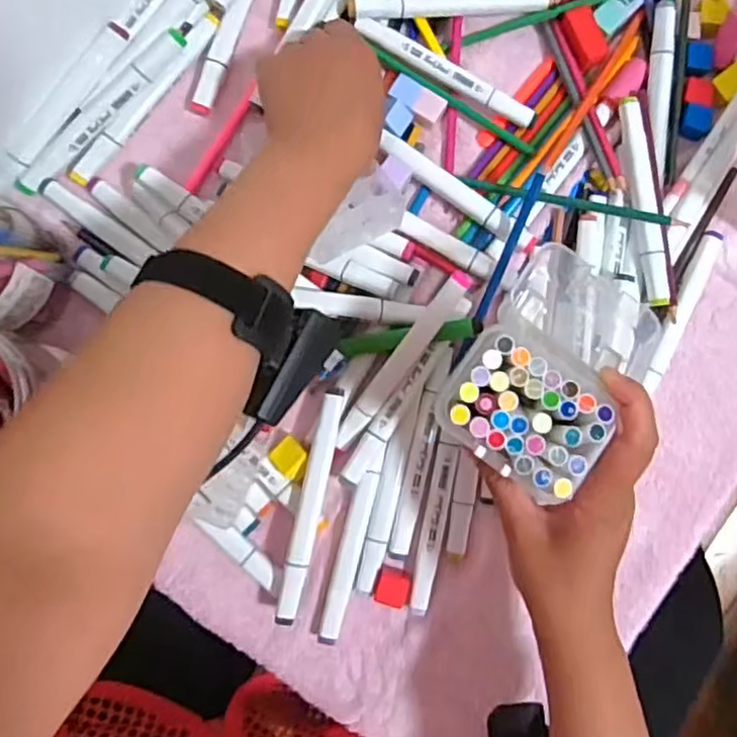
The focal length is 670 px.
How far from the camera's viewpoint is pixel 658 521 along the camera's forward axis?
1.582 feet

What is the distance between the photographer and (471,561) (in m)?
0.48

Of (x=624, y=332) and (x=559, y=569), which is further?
(x=624, y=332)

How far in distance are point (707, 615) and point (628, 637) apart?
0.14 meters

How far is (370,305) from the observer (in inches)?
18.05

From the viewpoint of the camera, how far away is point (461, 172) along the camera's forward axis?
48.4 cm

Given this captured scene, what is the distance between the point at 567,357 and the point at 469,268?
0.14m

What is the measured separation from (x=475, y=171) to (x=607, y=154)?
3.85 inches

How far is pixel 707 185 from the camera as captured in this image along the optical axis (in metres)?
0.46

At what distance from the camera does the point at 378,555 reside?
0.48 metres

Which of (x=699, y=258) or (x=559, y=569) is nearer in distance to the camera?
(x=559, y=569)

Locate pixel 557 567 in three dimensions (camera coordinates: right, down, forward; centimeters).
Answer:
(10.5, 10.5, 36.6)

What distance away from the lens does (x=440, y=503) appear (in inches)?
18.72

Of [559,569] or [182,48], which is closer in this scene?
[559,569]

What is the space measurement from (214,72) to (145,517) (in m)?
0.33

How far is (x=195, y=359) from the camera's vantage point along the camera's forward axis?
0.32 meters

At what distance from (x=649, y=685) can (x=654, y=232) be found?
0.38 m

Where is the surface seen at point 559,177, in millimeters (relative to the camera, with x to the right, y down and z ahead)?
(144, -144, 471)

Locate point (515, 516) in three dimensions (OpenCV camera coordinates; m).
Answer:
(0.084, 0.079, 0.375)

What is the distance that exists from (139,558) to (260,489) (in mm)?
175

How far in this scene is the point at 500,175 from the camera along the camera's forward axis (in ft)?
1.57
